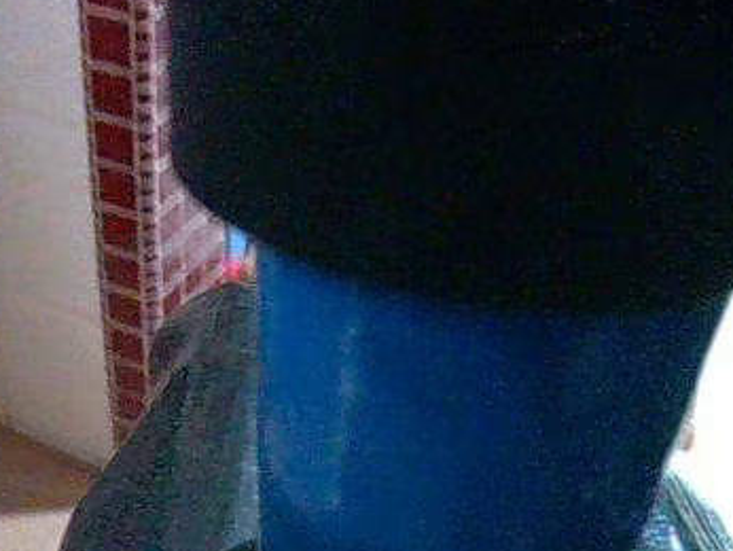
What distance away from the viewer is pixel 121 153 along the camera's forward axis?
845mm

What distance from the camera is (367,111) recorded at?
0.044m

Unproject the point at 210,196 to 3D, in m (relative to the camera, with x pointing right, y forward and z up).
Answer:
(-0.009, 0.050, 0.005)

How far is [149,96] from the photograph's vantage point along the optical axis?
808 mm

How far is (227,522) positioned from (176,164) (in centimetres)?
2.5

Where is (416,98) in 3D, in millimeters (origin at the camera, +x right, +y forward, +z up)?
(2, 44, 9)

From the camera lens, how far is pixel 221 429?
0.066 m

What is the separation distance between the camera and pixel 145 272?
3.000 feet

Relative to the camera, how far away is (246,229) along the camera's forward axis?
49 mm

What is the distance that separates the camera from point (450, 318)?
4.8cm

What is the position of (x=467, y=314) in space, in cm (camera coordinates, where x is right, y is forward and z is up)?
(0.5, 4.8, -0.2)

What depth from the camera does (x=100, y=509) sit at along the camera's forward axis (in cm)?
6.3

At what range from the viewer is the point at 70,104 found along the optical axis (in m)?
0.849
